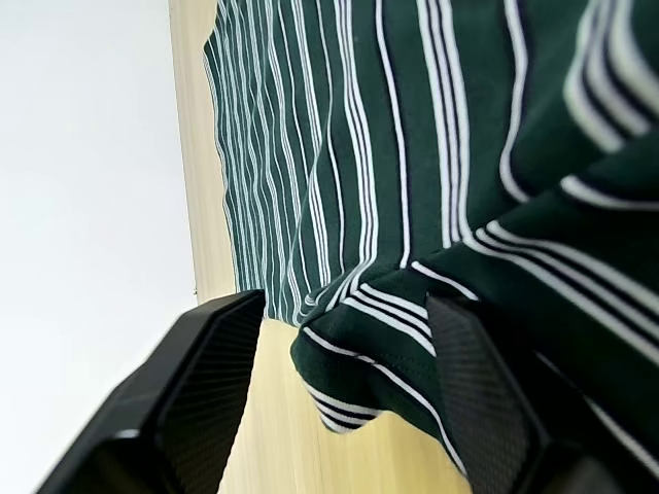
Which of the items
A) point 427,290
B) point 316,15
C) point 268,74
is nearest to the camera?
point 427,290

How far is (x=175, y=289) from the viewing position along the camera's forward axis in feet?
2.42

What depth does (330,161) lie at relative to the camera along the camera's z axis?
14.2cm

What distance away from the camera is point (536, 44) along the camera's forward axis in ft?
0.22

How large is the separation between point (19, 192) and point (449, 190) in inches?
32.69

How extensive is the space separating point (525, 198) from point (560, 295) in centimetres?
2.2

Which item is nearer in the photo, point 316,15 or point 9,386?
point 316,15

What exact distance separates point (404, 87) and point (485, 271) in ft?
0.21

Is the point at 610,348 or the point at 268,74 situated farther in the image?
the point at 268,74

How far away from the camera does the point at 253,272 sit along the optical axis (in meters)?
0.27

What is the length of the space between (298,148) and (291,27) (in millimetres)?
65

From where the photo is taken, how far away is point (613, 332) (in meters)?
0.06

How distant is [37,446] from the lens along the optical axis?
579 millimetres

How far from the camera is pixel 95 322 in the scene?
25.56 inches

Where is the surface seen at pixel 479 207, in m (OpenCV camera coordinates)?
(0.037, -0.015, 0.079)

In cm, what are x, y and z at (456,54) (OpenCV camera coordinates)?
(3.2, -5.6, 8.2)

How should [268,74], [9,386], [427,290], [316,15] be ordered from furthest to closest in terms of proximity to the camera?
[9,386] > [268,74] > [316,15] > [427,290]

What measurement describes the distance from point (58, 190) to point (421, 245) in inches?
31.89

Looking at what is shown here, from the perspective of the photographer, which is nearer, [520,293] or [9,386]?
[520,293]

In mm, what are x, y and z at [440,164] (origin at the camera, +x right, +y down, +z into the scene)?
(31, -30, 91)

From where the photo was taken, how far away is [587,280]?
0.06 m

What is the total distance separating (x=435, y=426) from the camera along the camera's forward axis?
99 millimetres

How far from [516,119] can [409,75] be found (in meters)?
0.04
